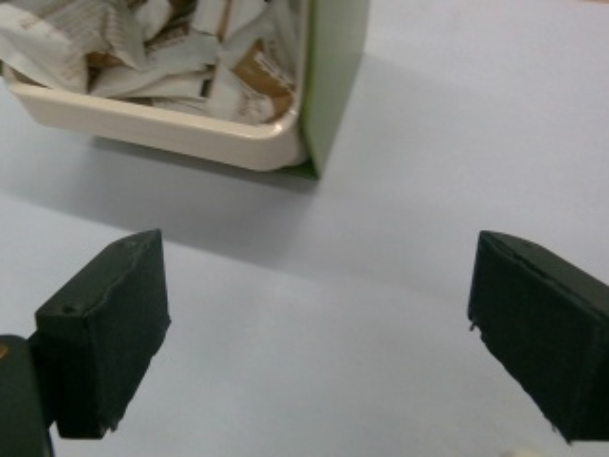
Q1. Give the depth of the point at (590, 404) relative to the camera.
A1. 6.8 cm

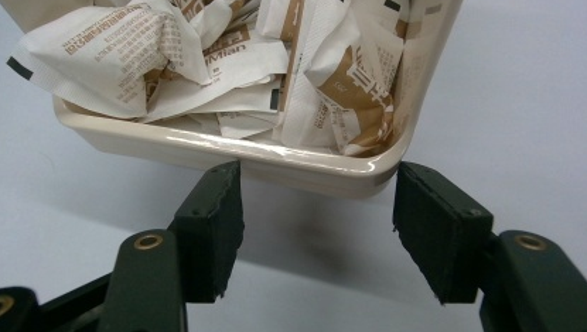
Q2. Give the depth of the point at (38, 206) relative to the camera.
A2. 16.1 cm

